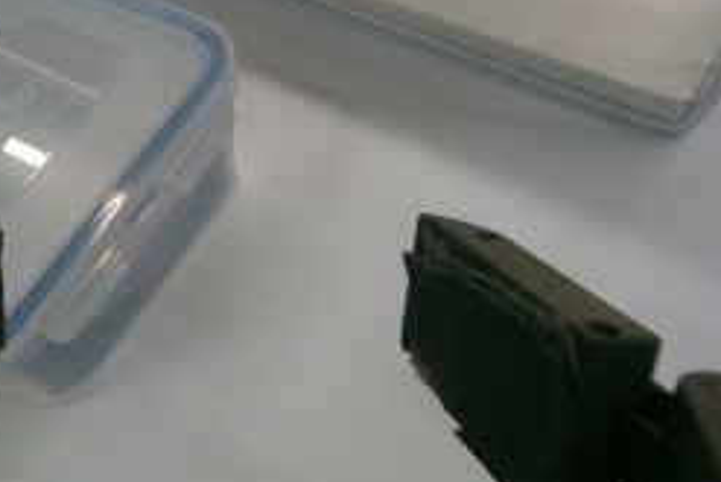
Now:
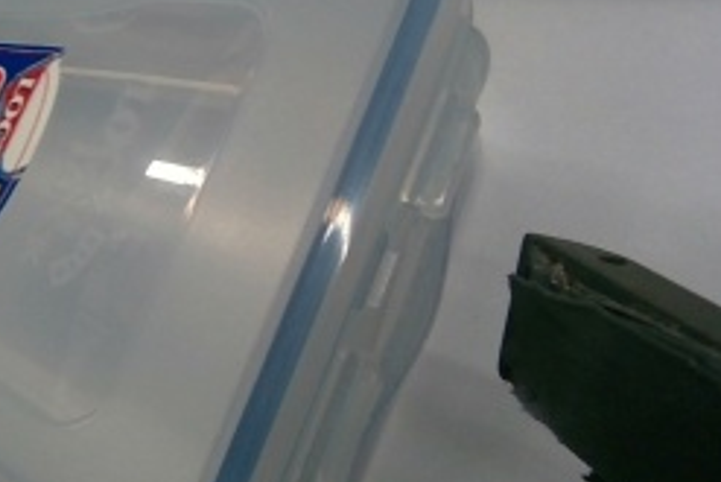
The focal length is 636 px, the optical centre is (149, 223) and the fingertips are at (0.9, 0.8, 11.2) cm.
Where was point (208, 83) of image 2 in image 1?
[83, 86]
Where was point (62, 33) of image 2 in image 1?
out of view
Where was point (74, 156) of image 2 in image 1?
out of view
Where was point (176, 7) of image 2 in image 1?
[78, 34]
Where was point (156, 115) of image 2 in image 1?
[46, 95]
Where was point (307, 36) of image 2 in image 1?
[146, 78]
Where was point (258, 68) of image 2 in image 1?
[115, 86]
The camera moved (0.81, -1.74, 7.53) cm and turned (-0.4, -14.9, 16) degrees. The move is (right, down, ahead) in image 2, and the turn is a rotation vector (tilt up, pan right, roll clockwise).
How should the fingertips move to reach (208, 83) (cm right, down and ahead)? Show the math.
Same point in image 1: (83, 86)
Lens distortion: small
With the camera's turn undone = (83, 86) rotated by (0.4, 14.9, -16) degrees = (211, 82)
Shift in x = 211 − 208 = 3 px, too small to triangulate
Depth ≈ 11.4 cm
Right of the camera = (x − centre x) × depth / focal length = (208 − 149) × 11.4 / 636 = 1.1 cm
Down from the camera = (y − centre y) × depth / focal length = (83 − 223) × 11.4 / 636 = -2.5 cm
Offset = (right, down, depth) − fingertips = (1.1, -2.5, 11.4) − (0.9, 0.8, 11.2) = (0.2, -3.3, 0.2) cm
Is that point where the fingertips would close? no
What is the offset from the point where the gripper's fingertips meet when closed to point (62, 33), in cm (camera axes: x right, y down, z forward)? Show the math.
Same point in image 1: out of view, so can't triangulate
Depth ≈ 14.2 cm
Right of the camera = (x − centre x) × depth / focal length = (62 − 149) × 14.2 / 636 = -1.9 cm
Down from the camera = (y − centre y) × depth / focal length = (33 − 223) × 14.2 / 636 = -4.2 cm
Offset = (right, down, depth) − fingertips = (-1.9, -4.2, 14.2) − (0.9, 0.8, 11.2) = (-2.8, -5.0, 3.0) cm
Is that point where the fingertips would close? no
